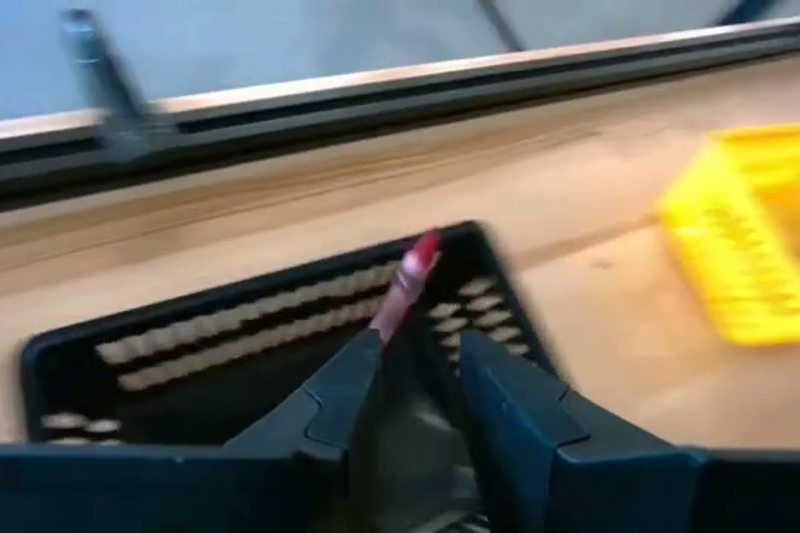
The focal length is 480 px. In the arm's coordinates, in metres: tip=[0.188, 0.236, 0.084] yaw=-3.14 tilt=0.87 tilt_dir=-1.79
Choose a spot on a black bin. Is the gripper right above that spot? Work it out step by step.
Black bin: pixel (185, 347)
Spot straight below the gripper: (348, 427)
Gap right in the image ≈ -0.062 m
Gap up in the image ≈ 0.018 m
Image right, in the arm's axes = (cos(yaw), sin(yaw)) = (cos(-3.14), sin(-3.14)) = (-1.000, -0.002)
Image up, in the arm's axes = (-sin(yaw), cos(yaw)) = (0.002, -1.000)
Move = gap right × image right + gap up × image up = -0.062 × (-1.000, -0.002) + 0.018 × (0.002, -1.000) = (0.062, -0.018) m
Goal = tip + move = (0.188, 0.236) + (0.062, -0.018) = (0.250, 0.218) m
Length of the move = √(0.062² + (-0.018)²) = 0.065 m
Lined up (within 0.02 m)? 0.065 ≥ 0.02, so no
